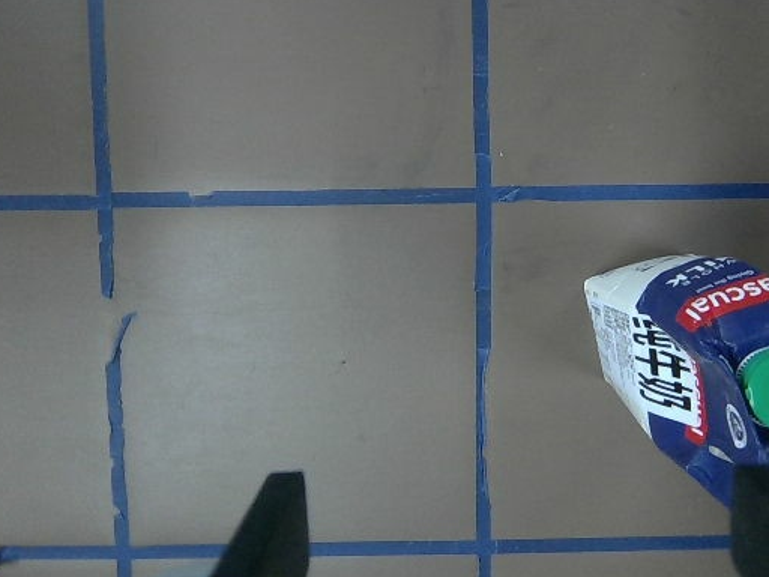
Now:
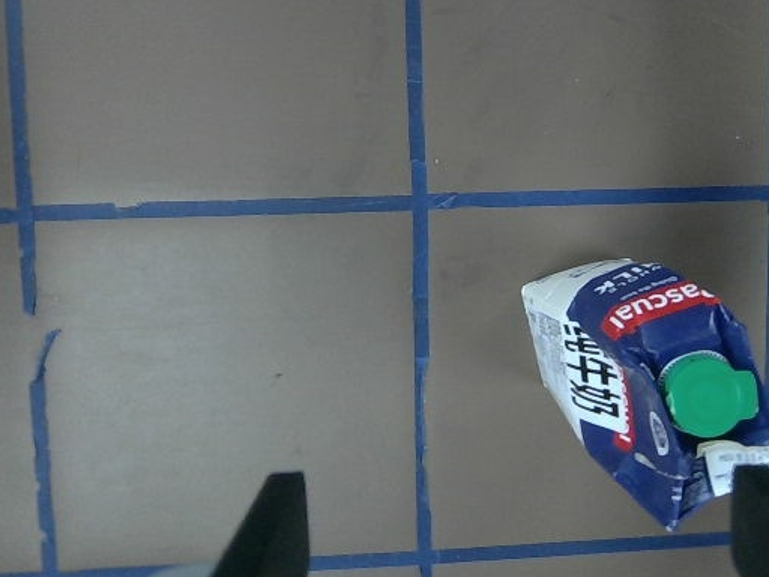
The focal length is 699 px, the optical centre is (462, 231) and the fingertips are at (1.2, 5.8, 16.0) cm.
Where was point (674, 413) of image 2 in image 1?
[754, 406]
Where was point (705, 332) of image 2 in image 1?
out of view
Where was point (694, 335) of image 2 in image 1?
out of view
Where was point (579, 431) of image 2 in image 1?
[646, 425]
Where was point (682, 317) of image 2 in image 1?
[761, 310]
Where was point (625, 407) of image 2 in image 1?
[698, 401]
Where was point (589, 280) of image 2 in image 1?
[659, 273]
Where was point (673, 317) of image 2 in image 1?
[751, 310]
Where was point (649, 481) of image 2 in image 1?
[725, 474]
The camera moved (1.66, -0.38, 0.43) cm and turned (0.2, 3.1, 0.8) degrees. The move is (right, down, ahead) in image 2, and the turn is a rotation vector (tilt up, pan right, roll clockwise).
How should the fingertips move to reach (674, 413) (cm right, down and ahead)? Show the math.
In image 1: (754, 406)
Lens distortion: small
Without the rotation = (754, 406) rotated by (-0.2, -3.1, -0.8) degrees = (713, 401)
Disparity in x = 713 − 674 = 39 px
Pixels from centre = 713 − 462 = 251 px
Depth = (focal length × move right − pixels from centre × move ahead) / disparity = (699 × 1.66 − 251 × 0.43) / 39 = (1160.34 − 107.93) / 39 = 1052.41 / 39 = 27.0 cm
Right of the camera = (x − centre x) × depth / focal length = (674 − 462) × 27.0 / 699 = 8.2 cm
Down from the camera = (y − centre y) × depth / focal length = (413 − 231) × 27.0 / 699 = 7.0 cm
From the fingertips = (right, down, depth) − fingertips = (8.2, 7.0, 27.0) − (1.2, 5.8, 16.0) = (7.0, 1.2, 11.0) cm
Between the fingers? no
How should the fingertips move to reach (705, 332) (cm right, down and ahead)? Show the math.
In image 1: out of view, so can't triangulate
Depth by eye ≈ 28.9 cm
Right of the camera = (x − centre x) × depth / focal length = (705 − 462) × 28.9 / 699 = 10.0 cm
Down from the camera = (y − centre y) × depth / focal length = (332 − 231) × 28.9 / 699 = 4.2 cm
From the fingertips = (right, down, depth) − fingertips = (10.0, 4.2, 28.9) − (1.2, 5.8, 16.0) = (8.8, -1.6, 12.9) cm
Between the fingers? no
